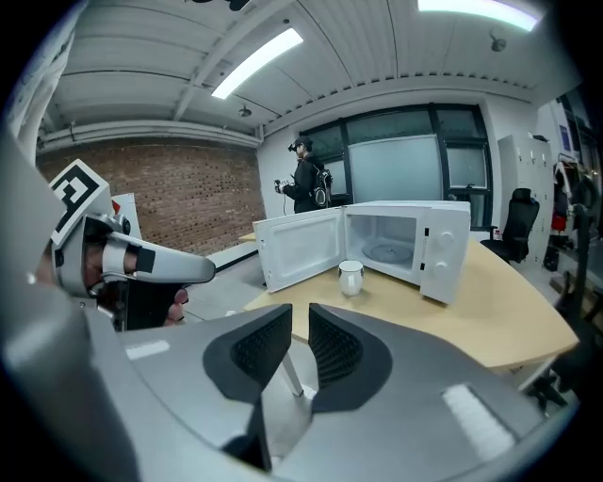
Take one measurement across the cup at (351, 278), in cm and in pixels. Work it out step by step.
Actual span ≈ 6.9 cm
Edge pixels: (339, 278), (363, 278)
Span in pixels = 363 − 339 = 24 px
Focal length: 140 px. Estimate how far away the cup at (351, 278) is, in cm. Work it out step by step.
Distance = focal length × actual span ÷ span in pixels = 140 × 6.9 ÷ 24 = 40.2 cm
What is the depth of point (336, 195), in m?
2.72
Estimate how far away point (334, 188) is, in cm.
278.9
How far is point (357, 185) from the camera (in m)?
2.54
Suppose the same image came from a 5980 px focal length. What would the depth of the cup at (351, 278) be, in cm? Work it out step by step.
Distance = focal length × actual span ÷ span in pixels = 5980 × 6.9 ÷ 24 = 1719.2 cm
